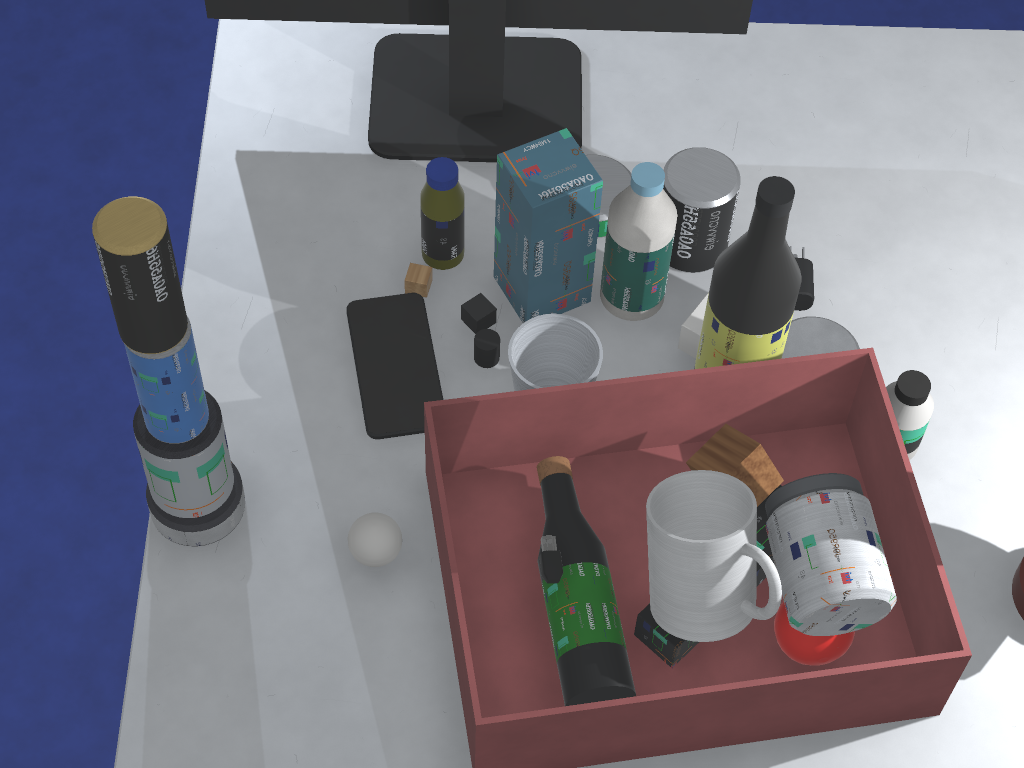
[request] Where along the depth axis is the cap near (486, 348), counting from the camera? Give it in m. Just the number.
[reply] 1.75
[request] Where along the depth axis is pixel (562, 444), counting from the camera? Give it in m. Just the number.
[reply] 1.69
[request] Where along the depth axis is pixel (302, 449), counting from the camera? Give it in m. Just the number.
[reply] 1.72
